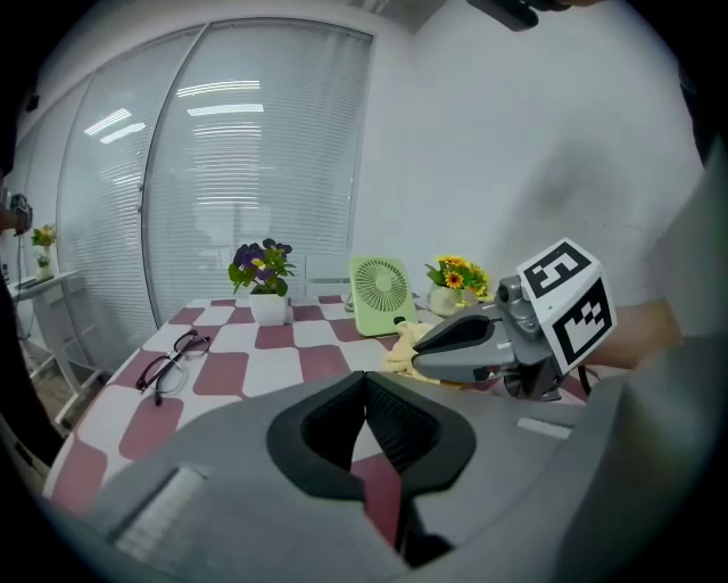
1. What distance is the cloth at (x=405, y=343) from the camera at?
200 mm
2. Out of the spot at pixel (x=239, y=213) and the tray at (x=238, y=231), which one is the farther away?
Not in the image
